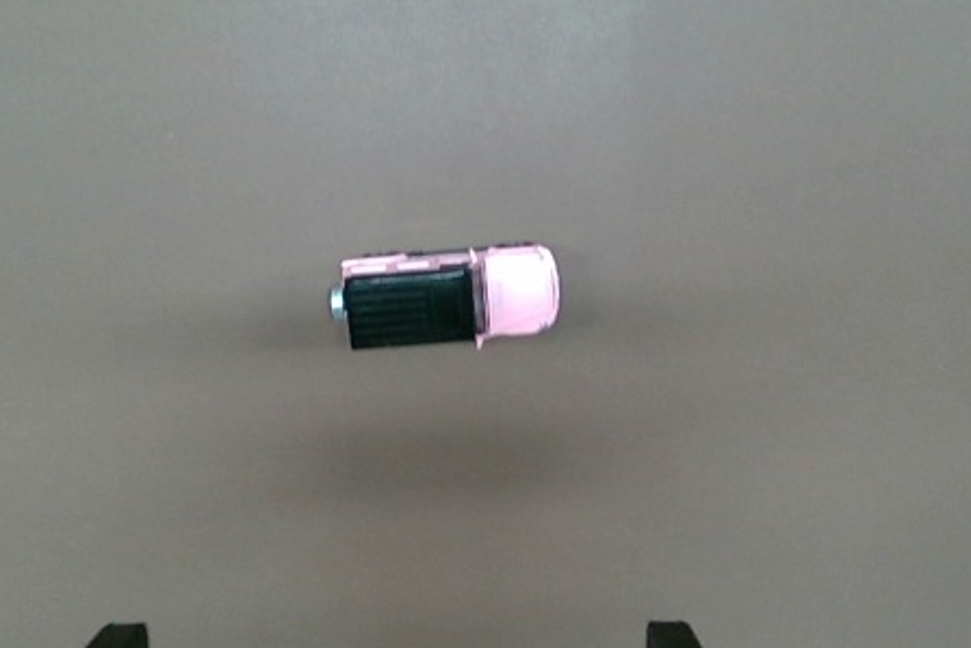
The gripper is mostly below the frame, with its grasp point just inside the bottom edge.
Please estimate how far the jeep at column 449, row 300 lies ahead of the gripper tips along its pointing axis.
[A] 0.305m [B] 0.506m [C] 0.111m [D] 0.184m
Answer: [A] 0.305m
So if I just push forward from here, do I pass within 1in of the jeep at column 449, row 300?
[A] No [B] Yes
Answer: [A] No
